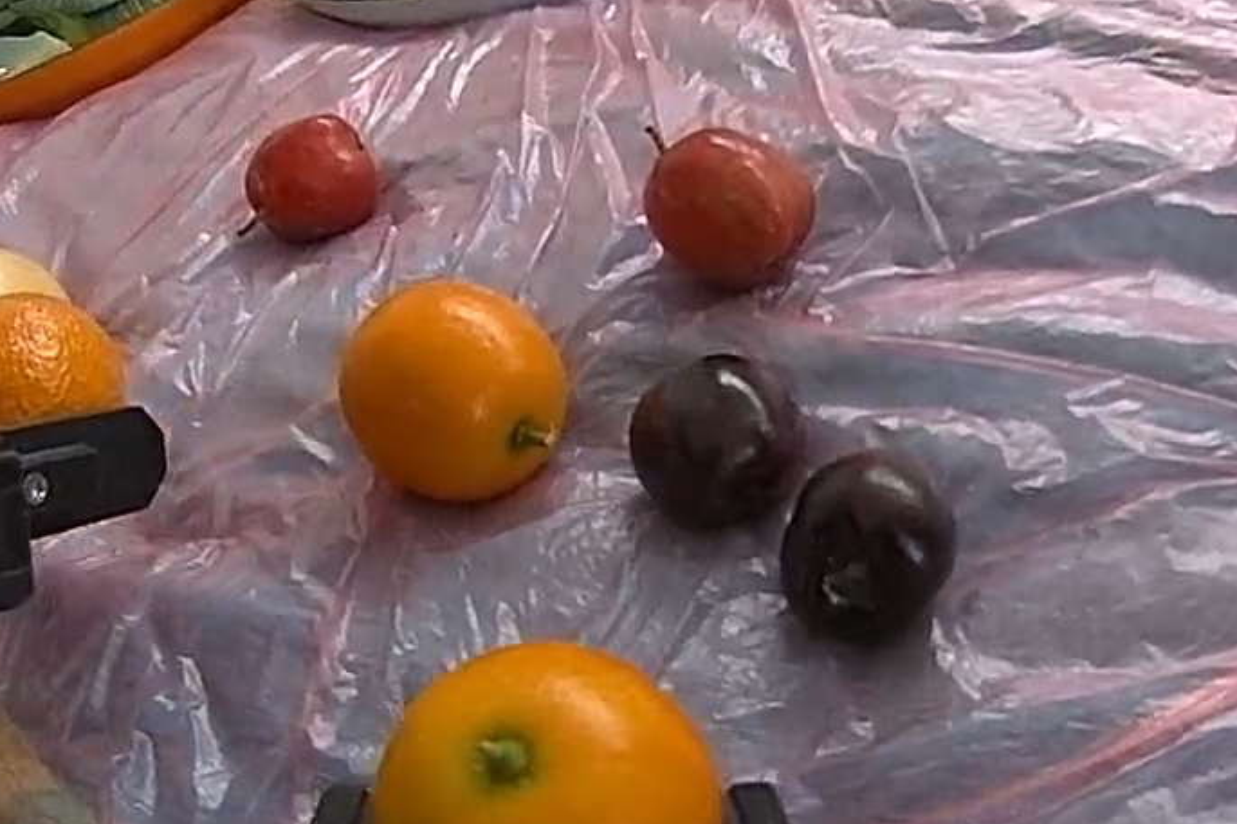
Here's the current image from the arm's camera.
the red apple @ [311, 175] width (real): 33 mm.
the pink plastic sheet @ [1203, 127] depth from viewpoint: 199 mm.
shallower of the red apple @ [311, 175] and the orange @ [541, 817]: The orange.
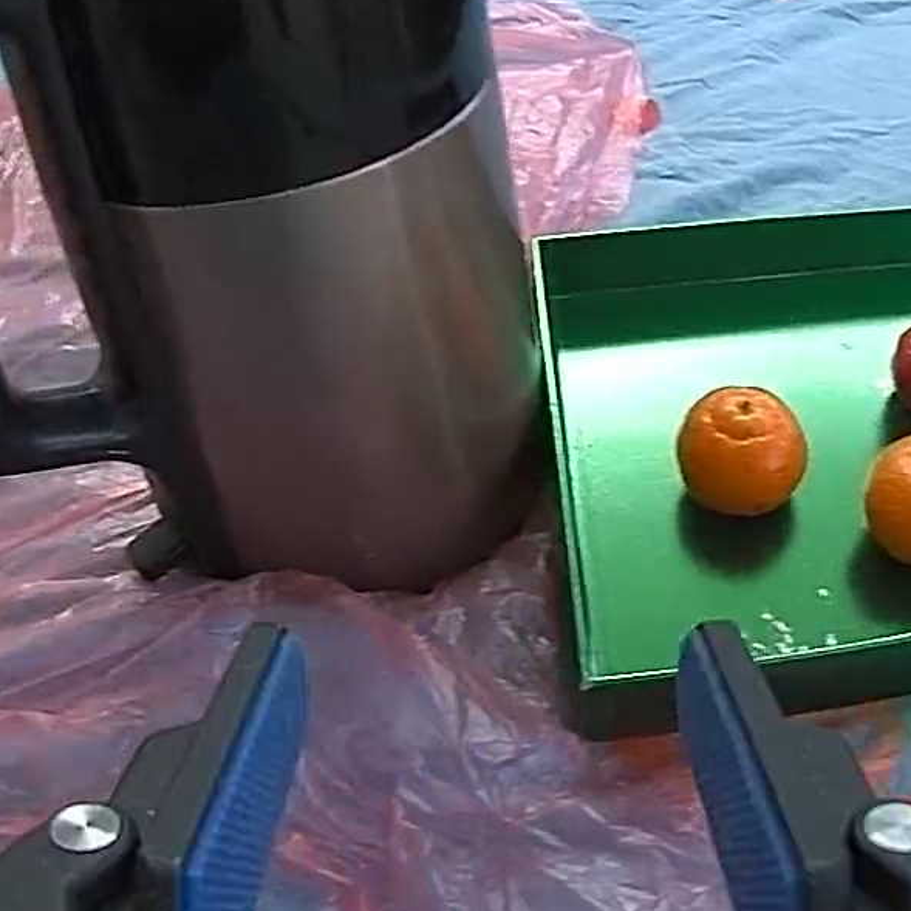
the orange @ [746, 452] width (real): 44 mm.
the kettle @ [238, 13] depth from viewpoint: 192 mm.
